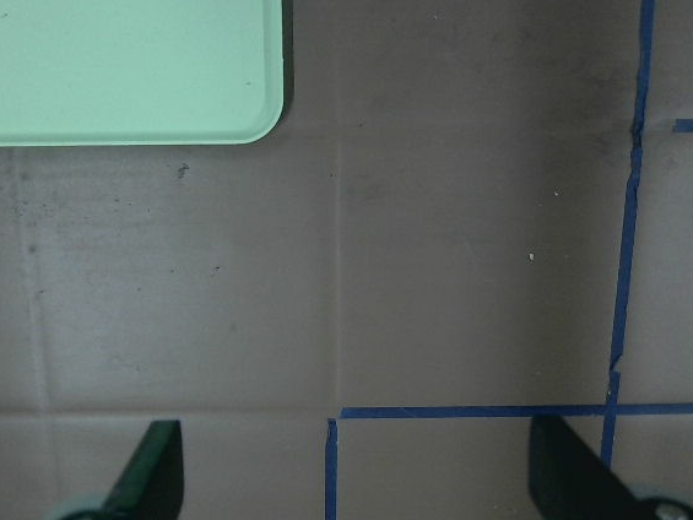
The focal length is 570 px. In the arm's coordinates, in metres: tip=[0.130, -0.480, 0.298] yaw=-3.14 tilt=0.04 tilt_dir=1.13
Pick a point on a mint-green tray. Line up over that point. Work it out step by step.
Mint-green tray: pixel (58, 36)
Where the gripper would land: (332, 251)
Offset right in the picture ≈ -0.204 m
Offset up in the picture ≈ 0.169 m
Picture right, in the arm's axes = (cos(yaw), sin(yaw)) = (cos(-3.14), sin(-3.14)) = (-1.000, -0.002)
Picture up, in the arm's axes = (-sin(yaw), cos(yaw)) = (0.002, -1.000)
Move = offset right × picture right + offset up × picture up = -0.204 × (-1.000, -0.002) + 0.169 × (0.002, -1.000) = (0.204, -0.169) m
Goal = tip + move = (0.130, -0.480) + (0.204, -0.169) = (0.334, -0.649) m
Distance to move = √(0.204² + (-0.169)²) = 0.265 m
Lined up to begin with (within 0.02 m)? 0.265 ≥ 0.02, so no
